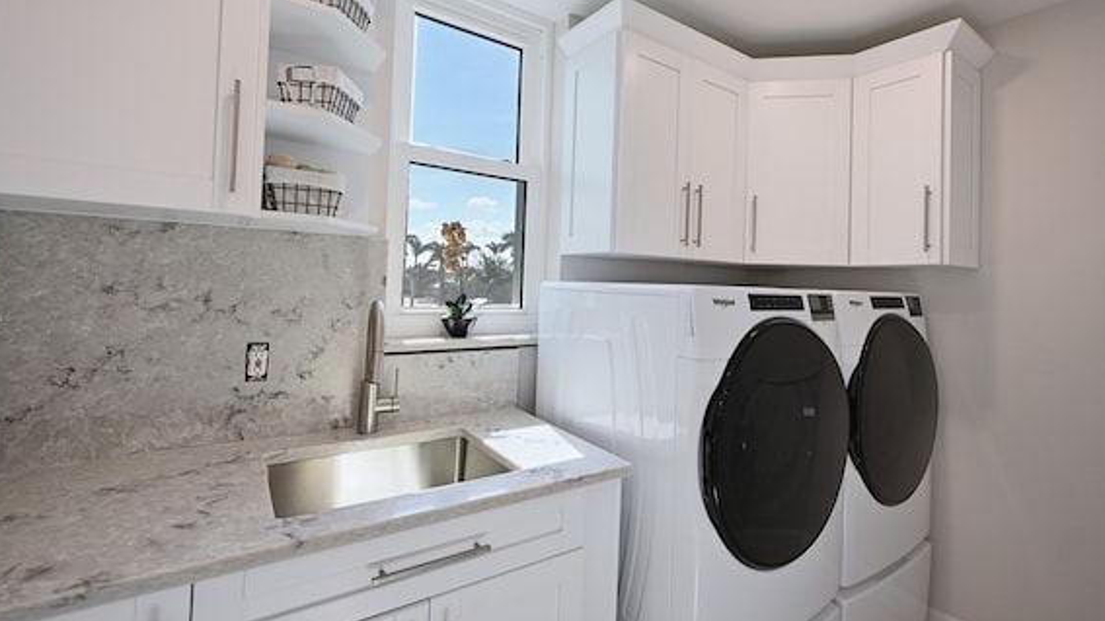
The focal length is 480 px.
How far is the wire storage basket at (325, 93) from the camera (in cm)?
123.7
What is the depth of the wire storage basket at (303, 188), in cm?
120.8
